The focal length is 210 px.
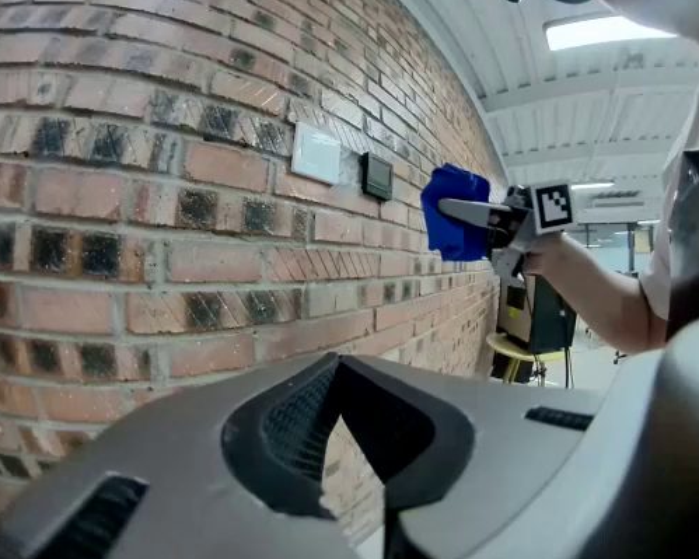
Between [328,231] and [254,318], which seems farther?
[328,231]

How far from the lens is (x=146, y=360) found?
0.180 metres

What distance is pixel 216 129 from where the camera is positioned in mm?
198

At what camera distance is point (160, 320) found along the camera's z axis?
19.0 centimetres

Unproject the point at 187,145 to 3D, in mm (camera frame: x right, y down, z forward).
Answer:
(-192, -156, 178)

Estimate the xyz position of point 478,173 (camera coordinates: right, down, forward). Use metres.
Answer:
(0.803, -0.626, 1.098)

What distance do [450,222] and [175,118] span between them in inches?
15.35

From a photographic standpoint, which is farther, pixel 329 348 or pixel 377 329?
pixel 377 329

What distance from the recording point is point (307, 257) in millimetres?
325

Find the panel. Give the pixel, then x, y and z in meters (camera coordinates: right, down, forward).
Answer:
[377, 174], at (0.062, -0.218, 0.407)

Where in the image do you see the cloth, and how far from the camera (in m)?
[453,238], 0.284 m

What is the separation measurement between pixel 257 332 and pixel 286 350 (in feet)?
0.199

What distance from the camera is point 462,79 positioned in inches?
40.09

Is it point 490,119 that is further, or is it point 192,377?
point 490,119

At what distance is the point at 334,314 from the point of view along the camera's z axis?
14.90 inches

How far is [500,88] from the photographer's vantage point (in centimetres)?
130.8

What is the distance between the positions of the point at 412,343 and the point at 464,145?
1001 millimetres

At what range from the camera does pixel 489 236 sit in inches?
11.32

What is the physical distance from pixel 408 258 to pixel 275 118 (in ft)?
1.422
